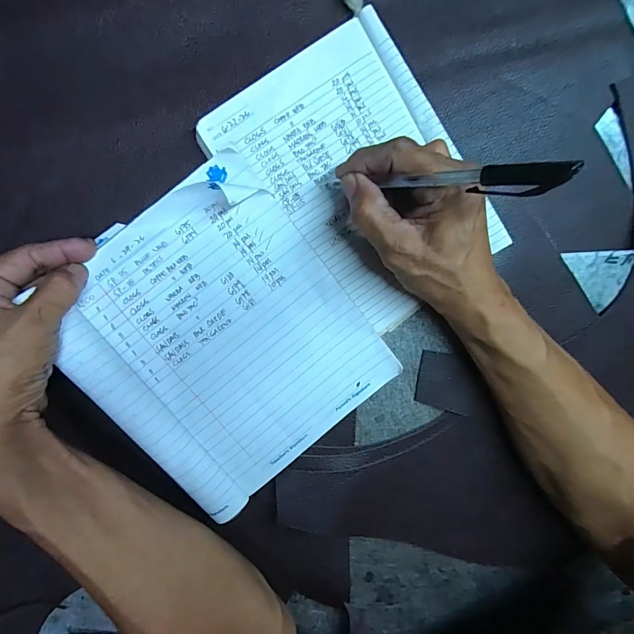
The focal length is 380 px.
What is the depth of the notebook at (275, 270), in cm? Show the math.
Edges: (119, 426), (434, 110)
Actual size ~ 31.8 cm
Apparent size = sqrt((434 - 119)**2 + (426 - 110)**2) = 446 px
Depth = focal length * actual size / apparent size = 380 * 31.8 / 446 = 27.1 cm
